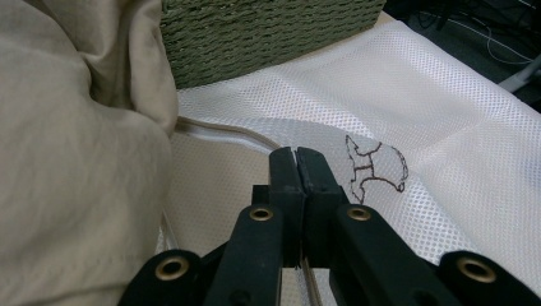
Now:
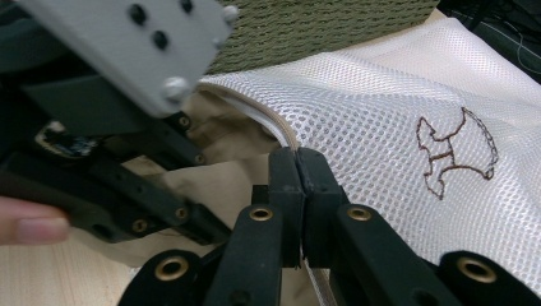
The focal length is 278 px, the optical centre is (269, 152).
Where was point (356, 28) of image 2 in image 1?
[303, 38]
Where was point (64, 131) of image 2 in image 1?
out of view
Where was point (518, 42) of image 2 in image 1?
[487, 36]
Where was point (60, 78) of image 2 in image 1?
moved
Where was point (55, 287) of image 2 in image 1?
out of view
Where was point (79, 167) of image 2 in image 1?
moved
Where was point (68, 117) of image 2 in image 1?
moved
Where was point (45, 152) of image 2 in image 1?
moved
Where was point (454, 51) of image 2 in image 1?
[403, 51]
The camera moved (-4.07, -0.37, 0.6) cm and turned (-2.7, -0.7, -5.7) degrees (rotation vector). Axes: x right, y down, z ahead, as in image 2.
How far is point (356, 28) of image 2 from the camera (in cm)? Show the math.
Same point in image 1: (303, 38)
Lens distortion: small
Corrected for the turn = (303, 38) rotated by (2.7, 0.7, 5.7) degrees = (319, 26)
Parallax in x = 319 − 356 = -37 px
Pixels from centre = 319 − 269 = 50 px
Depth = (focal length × move right − pixels from centre × move ahead) / parallax = (278 × (-4.07) − 50 × 0.6) / (-37) = (-1131.46 − 30) / (-37) = -1161.46 / (-37) = 31.4 cm
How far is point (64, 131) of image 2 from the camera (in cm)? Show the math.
Same point in image 1: out of view, so can't triangulate
Depth by eye ≈ 7.9 cm
